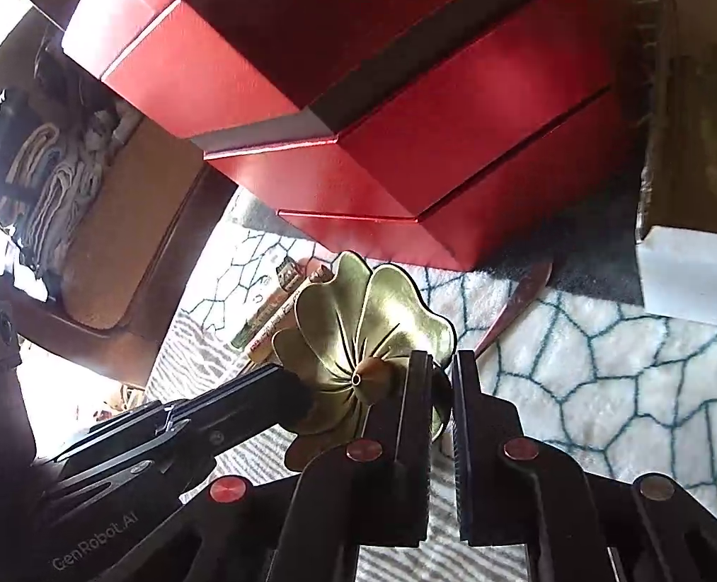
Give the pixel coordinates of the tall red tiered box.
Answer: (384, 68)
